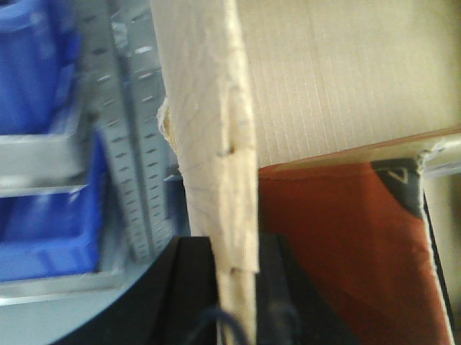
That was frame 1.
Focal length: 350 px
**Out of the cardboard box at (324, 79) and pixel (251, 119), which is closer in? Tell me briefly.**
Pixel (251, 119) is in front.

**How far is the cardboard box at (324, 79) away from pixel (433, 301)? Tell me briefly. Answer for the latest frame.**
My estimate is 200 millimetres.

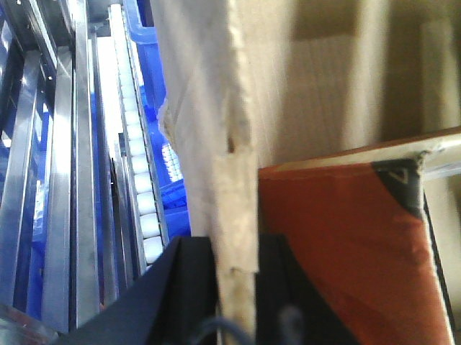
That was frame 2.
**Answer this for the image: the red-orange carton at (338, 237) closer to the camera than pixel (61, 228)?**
Yes

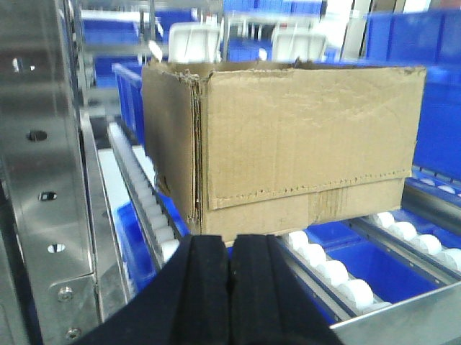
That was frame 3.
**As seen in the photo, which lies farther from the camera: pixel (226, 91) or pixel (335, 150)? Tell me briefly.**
Pixel (335, 150) lies farther out.

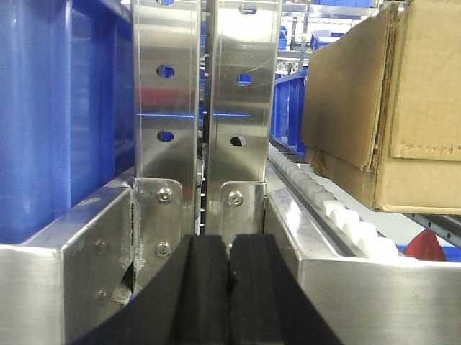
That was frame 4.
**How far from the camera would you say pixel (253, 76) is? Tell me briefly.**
The camera is 263 millimetres from pixel (253, 76).

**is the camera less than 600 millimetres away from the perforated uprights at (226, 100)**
Yes

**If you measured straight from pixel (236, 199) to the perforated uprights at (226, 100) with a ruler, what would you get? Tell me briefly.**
Roughly 79 millimetres.

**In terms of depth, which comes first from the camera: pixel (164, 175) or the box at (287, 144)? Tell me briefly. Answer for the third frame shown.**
The box at (287, 144).

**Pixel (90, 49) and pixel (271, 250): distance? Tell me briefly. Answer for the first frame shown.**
About 417 millimetres.

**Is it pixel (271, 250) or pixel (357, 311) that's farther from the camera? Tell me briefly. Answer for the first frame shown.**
My answer is pixel (357, 311).

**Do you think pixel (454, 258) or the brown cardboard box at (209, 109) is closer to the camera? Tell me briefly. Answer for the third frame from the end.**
I'd say the brown cardboard box at (209, 109).

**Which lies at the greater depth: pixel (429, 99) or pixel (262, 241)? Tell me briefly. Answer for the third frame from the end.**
It's pixel (429, 99).

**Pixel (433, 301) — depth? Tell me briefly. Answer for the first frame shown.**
120 millimetres, roughly.

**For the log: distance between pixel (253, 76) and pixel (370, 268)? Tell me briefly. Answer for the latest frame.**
It's about 155 millimetres.

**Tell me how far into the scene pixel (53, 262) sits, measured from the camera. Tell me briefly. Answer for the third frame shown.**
Roughly 301 millimetres from the viewpoint.

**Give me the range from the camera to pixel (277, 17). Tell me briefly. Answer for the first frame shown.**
I'd estimate 279 millimetres.

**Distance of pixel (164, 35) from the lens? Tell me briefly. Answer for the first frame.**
It's roughly 163 millimetres from the lens.

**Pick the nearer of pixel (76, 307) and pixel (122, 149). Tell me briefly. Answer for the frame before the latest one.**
Pixel (76, 307) is closer to the camera.

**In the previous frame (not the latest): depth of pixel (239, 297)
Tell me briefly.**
80 millimetres.

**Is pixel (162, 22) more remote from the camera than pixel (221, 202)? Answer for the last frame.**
No

